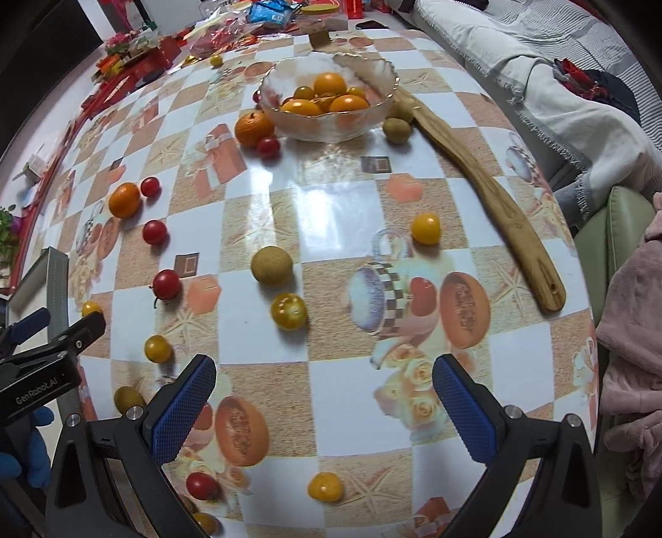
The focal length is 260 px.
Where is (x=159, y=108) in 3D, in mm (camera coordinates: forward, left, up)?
(281, 265, 260)

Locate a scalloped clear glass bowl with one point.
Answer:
[384, 83]

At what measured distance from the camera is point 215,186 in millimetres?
207

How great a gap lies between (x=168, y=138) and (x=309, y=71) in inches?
7.41

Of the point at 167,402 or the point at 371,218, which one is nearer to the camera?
the point at 167,402

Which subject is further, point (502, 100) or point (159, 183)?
point (502, 100)

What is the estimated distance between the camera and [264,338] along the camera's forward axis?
0.16 m

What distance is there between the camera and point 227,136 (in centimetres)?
22.9

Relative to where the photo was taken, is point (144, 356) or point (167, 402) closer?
point (167, 402)

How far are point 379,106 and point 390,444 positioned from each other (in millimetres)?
241

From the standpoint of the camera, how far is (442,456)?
0.13m

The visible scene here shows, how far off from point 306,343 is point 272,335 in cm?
2.3

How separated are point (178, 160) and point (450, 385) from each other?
0.992 ft

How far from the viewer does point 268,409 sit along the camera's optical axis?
147mm

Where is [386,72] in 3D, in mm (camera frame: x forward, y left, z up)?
(189, -54, 187)

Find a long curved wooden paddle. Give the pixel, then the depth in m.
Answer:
[489,199], 0.174 m

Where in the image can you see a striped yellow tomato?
(288,311)

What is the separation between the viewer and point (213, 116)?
0.25m

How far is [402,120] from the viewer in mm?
196

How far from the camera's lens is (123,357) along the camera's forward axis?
0.531ft
